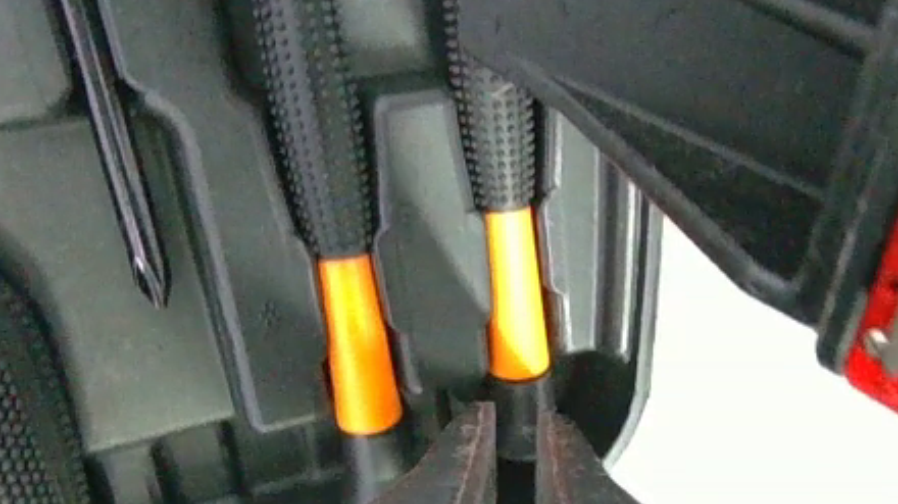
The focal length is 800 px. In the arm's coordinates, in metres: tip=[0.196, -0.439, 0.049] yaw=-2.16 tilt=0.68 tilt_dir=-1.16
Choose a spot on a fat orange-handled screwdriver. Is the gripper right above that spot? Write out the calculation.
Fat orange-handled screwdriver: at (307, 68)
Going straight down, the gripper lands at: (511, 422)
Gap right in the picture ~ -0.034 m
Gap up in the picture ~ 0.063 m
Picture right, in the arm's axes = (cos(yaw), sin(yaw)) = (cos(-2.16), sin(-2.16)) = (-0.556, -0.831)
Picture up, in the arm's axes = (-sin(yaw), cos(yaw)) = (0.831, -0.556)
Move = gap right * picture right + gap up * picture up = -0.034 * (-0.556, -0.831) + 0.063 * (0.831, -0.556) = (0.071, -0.007) m
Target = tip + move = (0.196, -0.439) + (0.071, -0.007) = (0.267, -0.446) m
Distance to move = sqrt(0.071**2 + (-0.007)**2) = 0.071 m
Lined up (within 0.02 m)? 0.071 >= 0.02, so no
